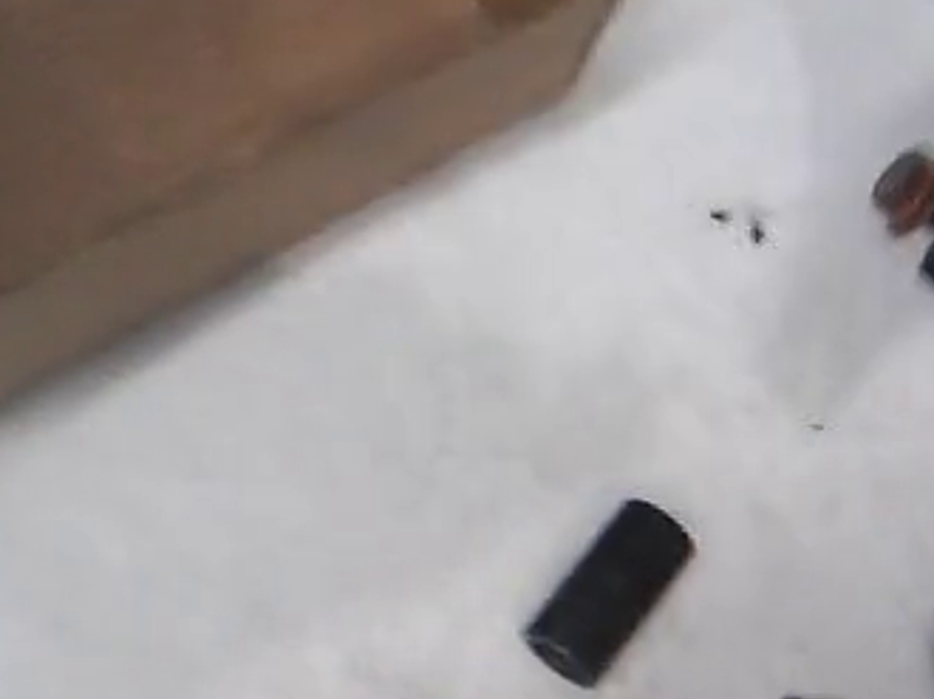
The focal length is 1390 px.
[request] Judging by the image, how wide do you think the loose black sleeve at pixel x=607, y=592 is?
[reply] 0.7 inches
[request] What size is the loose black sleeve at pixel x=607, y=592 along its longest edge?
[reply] 1.5 inches
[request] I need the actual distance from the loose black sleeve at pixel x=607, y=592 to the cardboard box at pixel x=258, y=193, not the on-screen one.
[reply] 3.8 inches
